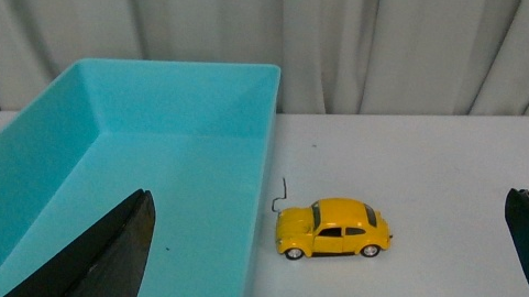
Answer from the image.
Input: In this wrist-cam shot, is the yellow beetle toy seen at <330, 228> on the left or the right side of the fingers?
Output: The yellow beetle toy seen at <330, 228> lies to the gripper's right.
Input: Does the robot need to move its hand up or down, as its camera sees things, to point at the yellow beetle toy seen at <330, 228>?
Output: In the gripper's camera frame, the direction toward the yellow beetle toy seen at <330, 228> is down.
